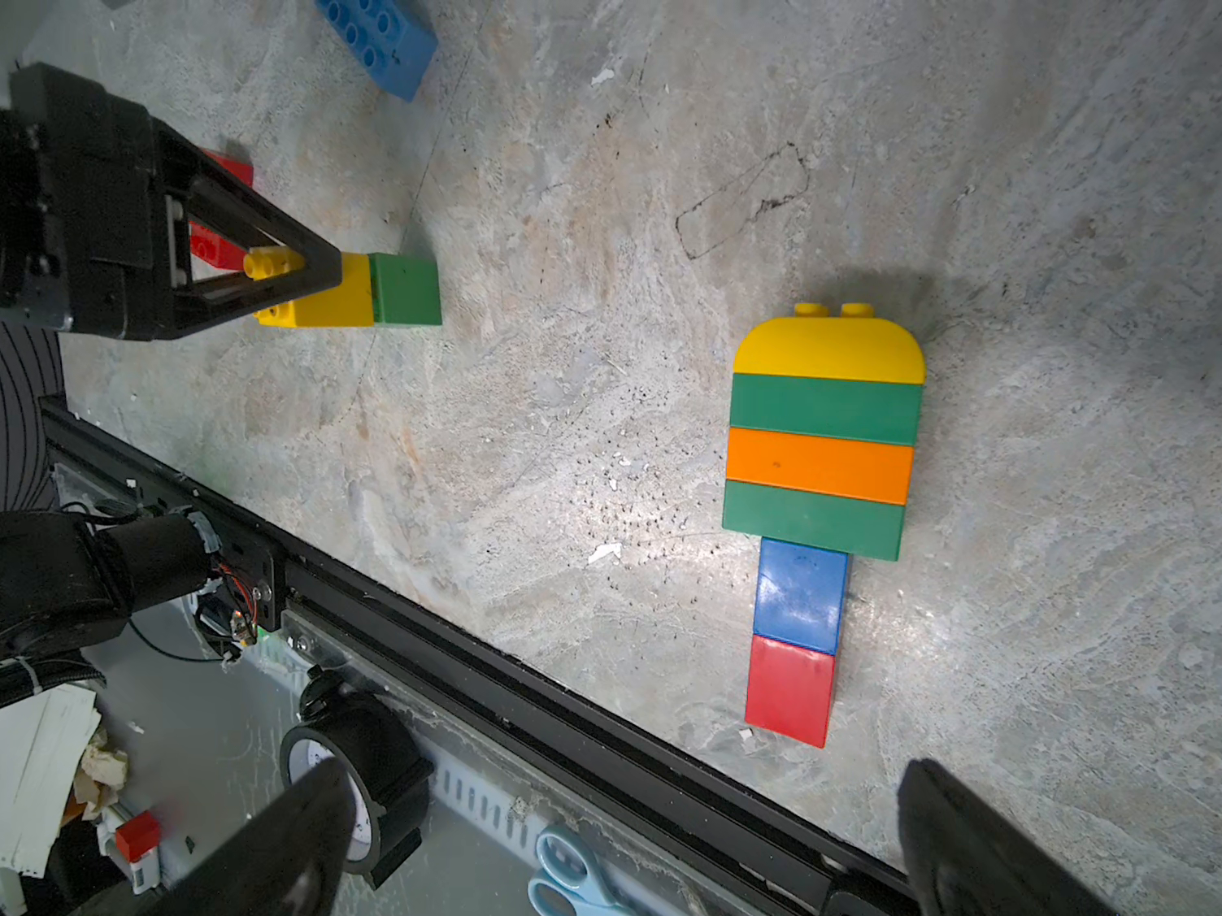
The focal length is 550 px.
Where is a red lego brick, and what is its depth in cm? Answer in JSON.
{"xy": [786, 685], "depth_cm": 21.9}
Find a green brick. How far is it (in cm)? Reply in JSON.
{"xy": [786, 404], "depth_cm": 20.0}
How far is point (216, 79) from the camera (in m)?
0.357
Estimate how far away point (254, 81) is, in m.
0.342
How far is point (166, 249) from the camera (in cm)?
17.5
